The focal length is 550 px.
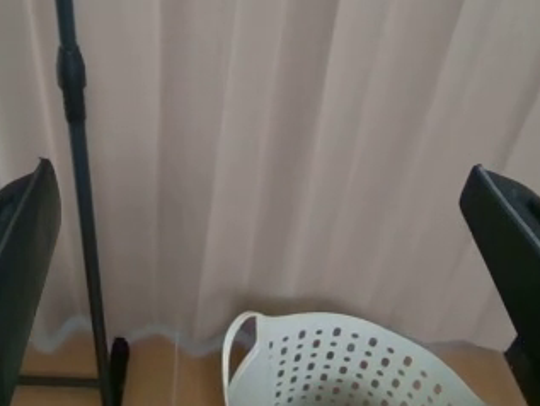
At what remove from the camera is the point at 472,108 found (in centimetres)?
98.2

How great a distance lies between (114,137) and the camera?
952 millimetres

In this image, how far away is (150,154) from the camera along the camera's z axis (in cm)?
102.8

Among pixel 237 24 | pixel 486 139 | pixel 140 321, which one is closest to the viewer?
pixel 237 24

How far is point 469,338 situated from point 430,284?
10.18 inches

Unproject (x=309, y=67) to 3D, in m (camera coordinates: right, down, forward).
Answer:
(0.062, -0.215, 0.899)

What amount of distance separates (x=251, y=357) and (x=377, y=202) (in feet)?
1.26

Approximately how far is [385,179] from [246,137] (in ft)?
0.94

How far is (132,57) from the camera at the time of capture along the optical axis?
0.88 metres

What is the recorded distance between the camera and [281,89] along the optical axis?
936 mm

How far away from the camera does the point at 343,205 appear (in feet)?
3.60

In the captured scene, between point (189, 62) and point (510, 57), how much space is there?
1.680 ft

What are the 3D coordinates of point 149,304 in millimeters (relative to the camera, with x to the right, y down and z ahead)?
(-282, 237, 1282)

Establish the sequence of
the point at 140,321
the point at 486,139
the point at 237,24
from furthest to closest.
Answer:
the point at 140,321, the point at 486,139, the point at 237,24

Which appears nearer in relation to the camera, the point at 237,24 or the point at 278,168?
the point at 237,24

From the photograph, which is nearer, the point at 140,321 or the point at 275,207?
the point at 275,207

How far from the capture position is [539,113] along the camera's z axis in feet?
3.29

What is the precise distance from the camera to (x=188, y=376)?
1275mm

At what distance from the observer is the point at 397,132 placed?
1002 mm

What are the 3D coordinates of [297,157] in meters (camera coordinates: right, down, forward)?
(0.048, -0.080, 1.003)

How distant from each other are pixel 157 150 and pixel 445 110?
20.15 inches

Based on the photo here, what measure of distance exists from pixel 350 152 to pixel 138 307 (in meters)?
0.61
